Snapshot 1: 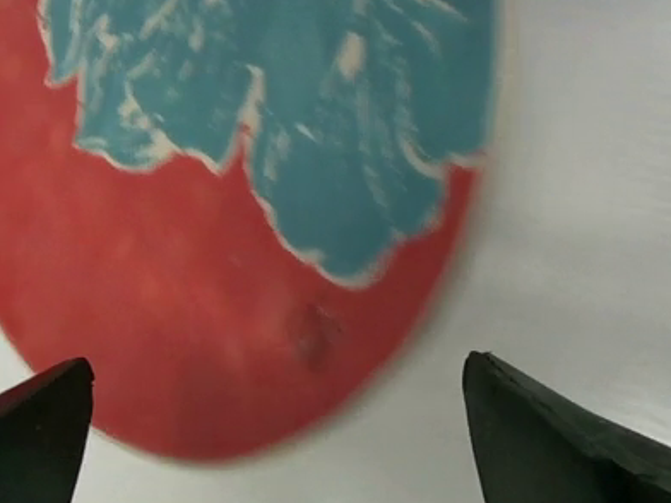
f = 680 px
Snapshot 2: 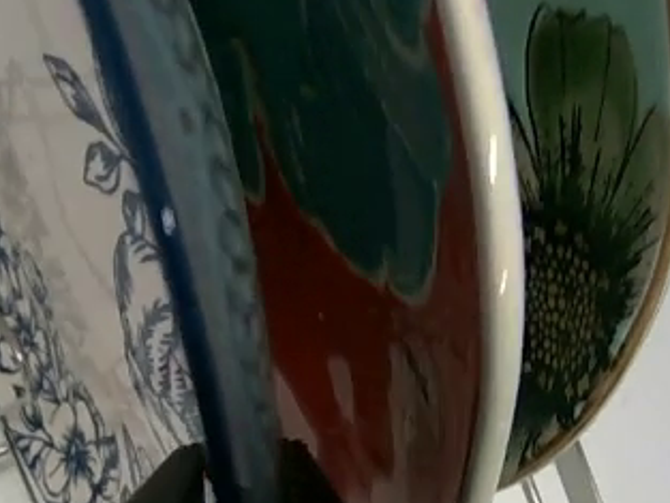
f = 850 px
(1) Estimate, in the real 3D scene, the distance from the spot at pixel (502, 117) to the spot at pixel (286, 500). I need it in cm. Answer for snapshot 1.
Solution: 16.2 cm.
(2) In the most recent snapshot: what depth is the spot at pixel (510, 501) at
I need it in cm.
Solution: 31.6 cm.
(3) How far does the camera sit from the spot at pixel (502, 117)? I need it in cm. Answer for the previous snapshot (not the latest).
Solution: 20.9 cm.
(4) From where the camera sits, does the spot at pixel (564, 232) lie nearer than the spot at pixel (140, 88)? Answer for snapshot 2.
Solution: No.
